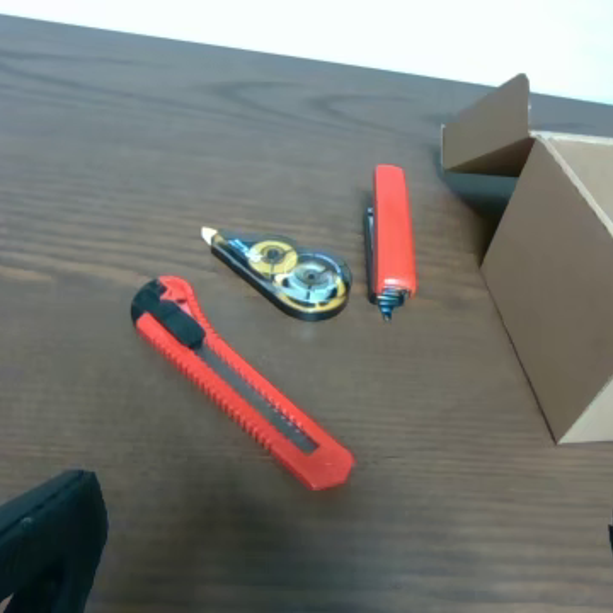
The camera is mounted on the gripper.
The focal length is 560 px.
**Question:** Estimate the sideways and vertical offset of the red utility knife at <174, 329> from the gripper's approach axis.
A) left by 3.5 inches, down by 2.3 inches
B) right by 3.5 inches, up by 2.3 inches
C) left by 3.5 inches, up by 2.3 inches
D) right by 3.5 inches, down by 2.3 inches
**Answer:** A

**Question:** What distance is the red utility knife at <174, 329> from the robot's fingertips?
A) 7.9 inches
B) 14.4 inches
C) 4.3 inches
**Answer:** A

